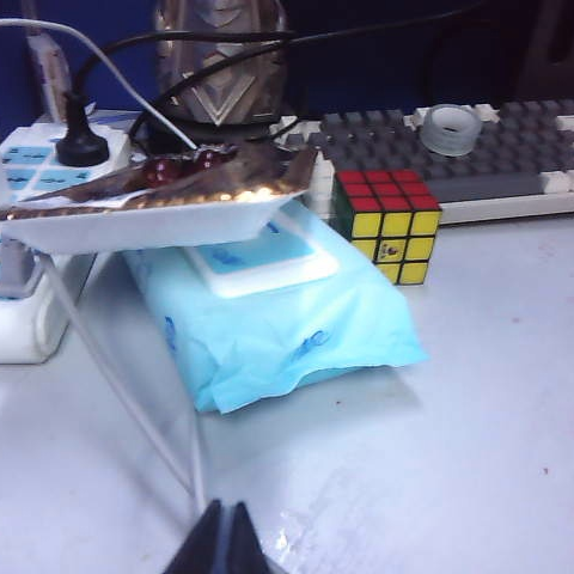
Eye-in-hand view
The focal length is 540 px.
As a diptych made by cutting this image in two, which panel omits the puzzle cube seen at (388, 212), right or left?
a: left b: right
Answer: a: left
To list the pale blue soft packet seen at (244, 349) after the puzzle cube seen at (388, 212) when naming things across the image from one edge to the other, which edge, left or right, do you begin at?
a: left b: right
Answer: b: right
